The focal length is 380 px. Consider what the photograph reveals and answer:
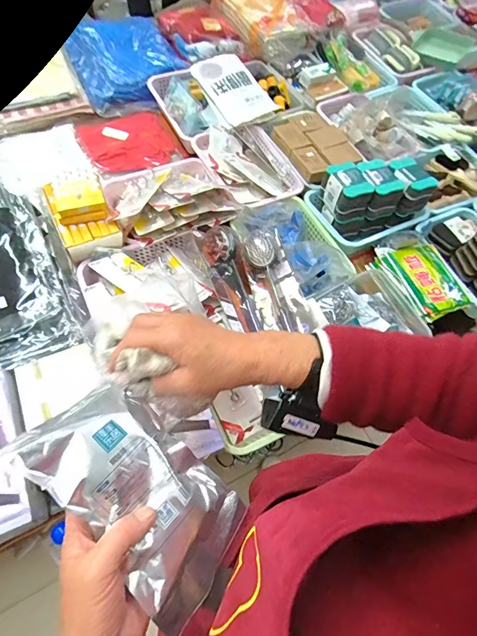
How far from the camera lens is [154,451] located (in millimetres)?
310

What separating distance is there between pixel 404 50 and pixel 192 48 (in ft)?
2.937

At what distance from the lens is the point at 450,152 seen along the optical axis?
1.181 meters

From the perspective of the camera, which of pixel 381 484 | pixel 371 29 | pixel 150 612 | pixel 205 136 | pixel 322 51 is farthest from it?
pixel 371 29

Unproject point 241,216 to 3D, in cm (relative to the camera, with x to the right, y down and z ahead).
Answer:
(0.6, -24.3, 89.6)

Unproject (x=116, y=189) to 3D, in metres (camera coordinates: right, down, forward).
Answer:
(-0.328, -0.346, 1.008)

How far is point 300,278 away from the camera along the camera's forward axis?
2.858 ft

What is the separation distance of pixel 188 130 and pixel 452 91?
95.3 cm

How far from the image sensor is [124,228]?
3.026 ft

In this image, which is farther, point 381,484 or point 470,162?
point 470,162

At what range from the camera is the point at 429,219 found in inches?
39.67

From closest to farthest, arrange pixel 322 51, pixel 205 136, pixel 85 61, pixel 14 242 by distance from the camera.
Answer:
1. pixel 14 242
2. pixel 205 136
3. pixel 85 61
4. pixel 322 51

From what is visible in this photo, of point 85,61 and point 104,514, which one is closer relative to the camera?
point 104,514

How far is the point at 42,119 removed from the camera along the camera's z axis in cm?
115.1

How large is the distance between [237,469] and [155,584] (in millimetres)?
623

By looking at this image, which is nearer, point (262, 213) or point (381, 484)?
point (381, 484)

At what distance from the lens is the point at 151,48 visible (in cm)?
134.3

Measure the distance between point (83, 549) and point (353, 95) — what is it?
57.32 inches

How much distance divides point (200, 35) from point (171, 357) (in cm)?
148.8

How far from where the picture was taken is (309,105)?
1.253 metres

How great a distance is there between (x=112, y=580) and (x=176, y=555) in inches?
2.06

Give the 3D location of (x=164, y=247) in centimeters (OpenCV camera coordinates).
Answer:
(-18.1, -17.2, 91.6)

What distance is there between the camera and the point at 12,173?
3.568ft
